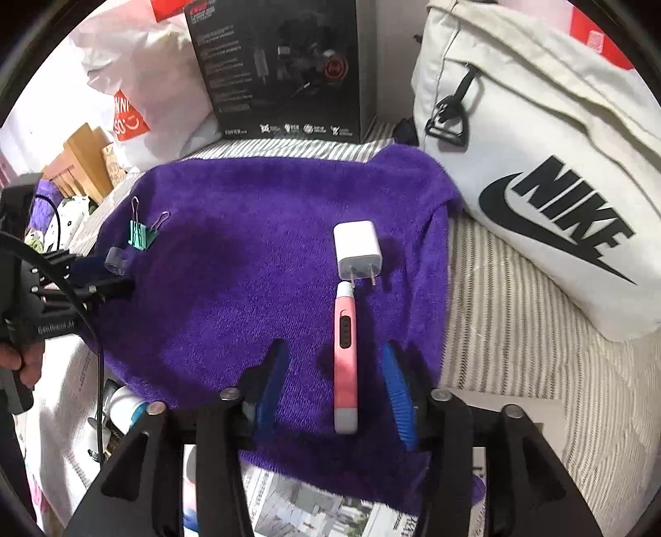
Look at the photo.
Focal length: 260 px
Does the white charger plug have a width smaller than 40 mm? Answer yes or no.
Yes
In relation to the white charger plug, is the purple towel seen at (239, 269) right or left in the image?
left
